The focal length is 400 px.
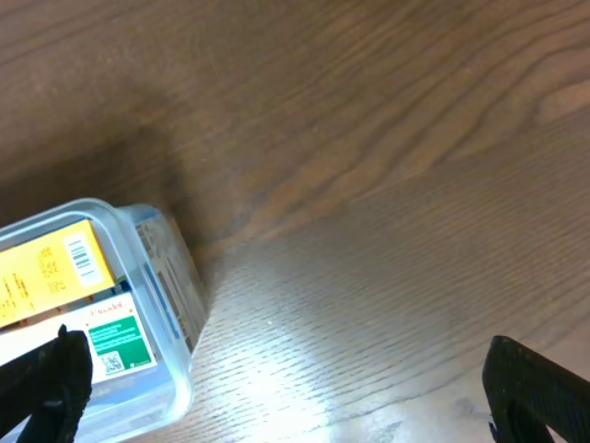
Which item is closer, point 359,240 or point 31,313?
point 31,313

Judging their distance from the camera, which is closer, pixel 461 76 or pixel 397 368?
pixel 461 76

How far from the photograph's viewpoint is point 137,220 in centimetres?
24.1

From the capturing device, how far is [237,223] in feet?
0.987

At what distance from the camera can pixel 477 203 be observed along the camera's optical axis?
0.300 m

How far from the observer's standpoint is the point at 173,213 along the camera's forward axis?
0.300 m

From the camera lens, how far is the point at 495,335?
1.032ft

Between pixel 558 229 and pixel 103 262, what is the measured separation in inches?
12.49

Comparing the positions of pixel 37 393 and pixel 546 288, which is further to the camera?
pixel 546 288

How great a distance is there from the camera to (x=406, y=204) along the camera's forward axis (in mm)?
300

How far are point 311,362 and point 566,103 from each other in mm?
271

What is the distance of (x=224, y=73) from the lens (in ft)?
0.938

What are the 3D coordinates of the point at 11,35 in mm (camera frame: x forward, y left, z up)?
(281, 205, 135)

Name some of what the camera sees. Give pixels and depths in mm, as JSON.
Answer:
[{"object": "container", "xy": [173, 307], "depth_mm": 242}]

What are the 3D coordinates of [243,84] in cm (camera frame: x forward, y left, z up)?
(28.7, 3.7, 9.9)

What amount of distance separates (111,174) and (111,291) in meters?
0.093

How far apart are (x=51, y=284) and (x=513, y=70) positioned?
33.3 centimetres

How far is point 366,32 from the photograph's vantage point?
283mm
